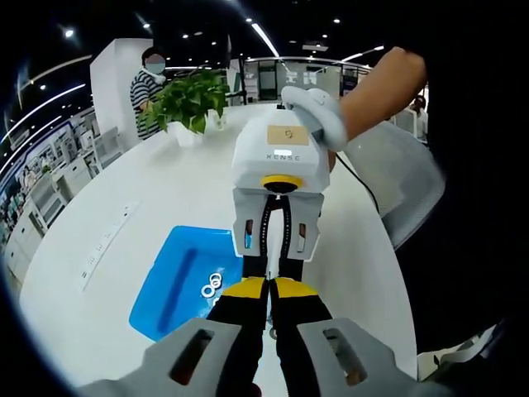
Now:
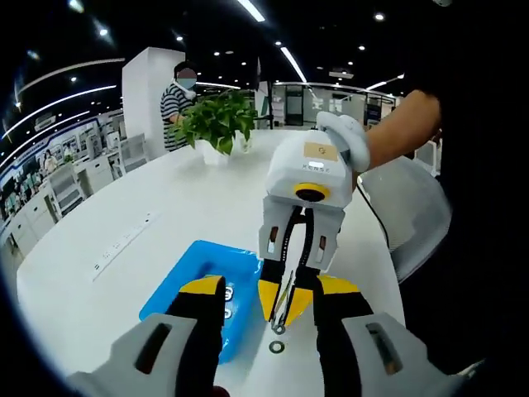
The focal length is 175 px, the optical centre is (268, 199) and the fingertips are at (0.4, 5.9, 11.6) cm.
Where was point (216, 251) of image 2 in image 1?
[198, 235]
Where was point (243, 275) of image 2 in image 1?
[231, 258]
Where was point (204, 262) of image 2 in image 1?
[188, 249]
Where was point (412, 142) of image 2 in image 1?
[393, 108]
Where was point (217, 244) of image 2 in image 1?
[198, 227]
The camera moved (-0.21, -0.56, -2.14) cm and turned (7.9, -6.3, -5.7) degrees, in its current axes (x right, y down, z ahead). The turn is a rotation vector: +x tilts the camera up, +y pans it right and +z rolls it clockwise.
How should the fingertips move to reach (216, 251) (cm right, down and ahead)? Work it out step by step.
Match in image 1: (198, 235)
Lens distortion: small
Corrected for the turn = (198, 235) rotated by (-7.9, 6.3, 5.7) degrees = (213, 253)
Shift in x = 213 - 216 = -3 px, too small to triangulate
Depth ≈ 26.3 cm
Right of the camera ≈ -8.2 cm
Down from the camera ≈ 8.3 cm
From the fingertips = (right, down, depth) - fingertips = (-8.2, 8.3, 26.3) - (0.4, 5.9, 11.6) = (-8.6, 2.4, 14.7) cm
Between the fingers? no
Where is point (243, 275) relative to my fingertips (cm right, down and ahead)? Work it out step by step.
Match in image 1: (231, 258)
Lens distortion: small
Corrected for the turn = (231, 258) rotated by (-7.9, 6.3, 5.7) degrees = (242, 282)
Shift in y = 282 - 275 = 7 px, too small to triangulate
Depth ≈ 26.3 cm
Right of the camera ≈ -4.0 cm
Down from the camera ≈ 12.5 cm
From the fingertips = (right, down, depth) - fingertips = (-4.0, 12.5, 26.3) - (0.4, 5.9, 11.6) = (-4.4, 6.6, 14.7) cm
Between the fingers? no
